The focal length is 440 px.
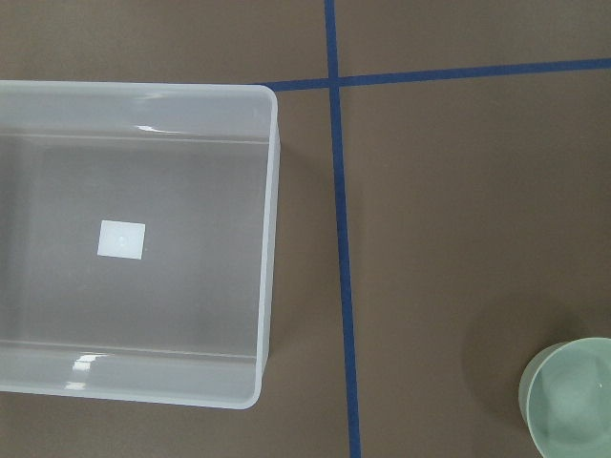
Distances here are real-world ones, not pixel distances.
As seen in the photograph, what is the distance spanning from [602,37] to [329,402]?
17.29 inches

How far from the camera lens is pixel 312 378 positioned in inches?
16.43

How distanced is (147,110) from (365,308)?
0.876 feet

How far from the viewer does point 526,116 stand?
1.402ft

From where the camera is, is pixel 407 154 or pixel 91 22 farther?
pixel 91 22

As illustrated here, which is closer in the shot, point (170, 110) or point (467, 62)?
point (170, 110)

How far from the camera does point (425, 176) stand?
42.8cm

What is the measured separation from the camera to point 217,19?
45.5 centimetres

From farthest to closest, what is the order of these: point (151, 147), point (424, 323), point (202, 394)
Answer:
point (151, 147) → point (424, 323) → point (202, 394)

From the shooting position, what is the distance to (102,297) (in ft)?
1.42

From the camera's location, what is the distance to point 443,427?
0.41 metres

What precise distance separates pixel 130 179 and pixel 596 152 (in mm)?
452

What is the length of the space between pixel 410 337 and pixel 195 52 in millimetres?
355

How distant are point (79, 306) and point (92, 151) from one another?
0.16 meters

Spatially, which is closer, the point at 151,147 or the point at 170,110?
the point at 170,110

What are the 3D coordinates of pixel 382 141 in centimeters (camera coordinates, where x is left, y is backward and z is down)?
(-7.5, -43.4, -8.8)

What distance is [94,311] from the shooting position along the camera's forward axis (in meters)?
0.43

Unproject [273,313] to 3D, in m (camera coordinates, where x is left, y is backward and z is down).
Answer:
(0.031, -0.425, 0.078)

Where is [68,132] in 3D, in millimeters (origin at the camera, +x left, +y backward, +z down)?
(241, -450, -101)

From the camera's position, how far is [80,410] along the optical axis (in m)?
0.43

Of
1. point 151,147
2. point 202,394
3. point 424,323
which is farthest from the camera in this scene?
point 151,147

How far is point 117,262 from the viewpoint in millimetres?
436

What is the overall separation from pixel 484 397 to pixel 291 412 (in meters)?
0.18
